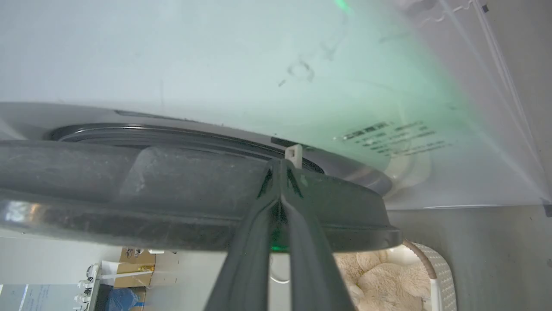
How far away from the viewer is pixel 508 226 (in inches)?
14.15

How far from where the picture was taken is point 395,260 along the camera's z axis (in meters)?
0.48

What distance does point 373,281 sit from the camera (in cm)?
43.6

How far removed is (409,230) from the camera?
492mm

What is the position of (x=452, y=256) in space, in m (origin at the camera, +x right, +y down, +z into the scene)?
(0.362, 0.212, 0.418)

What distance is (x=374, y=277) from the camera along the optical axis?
443mm

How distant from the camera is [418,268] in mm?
420

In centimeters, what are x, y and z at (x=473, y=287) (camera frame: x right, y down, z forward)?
(37.8, 25.5, 38.1)

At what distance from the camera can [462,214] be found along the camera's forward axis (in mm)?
419

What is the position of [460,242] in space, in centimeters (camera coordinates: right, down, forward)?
(37.4, 17.9, 41.2)

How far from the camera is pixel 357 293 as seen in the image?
414 millimetres

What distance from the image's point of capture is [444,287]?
343 millimetres
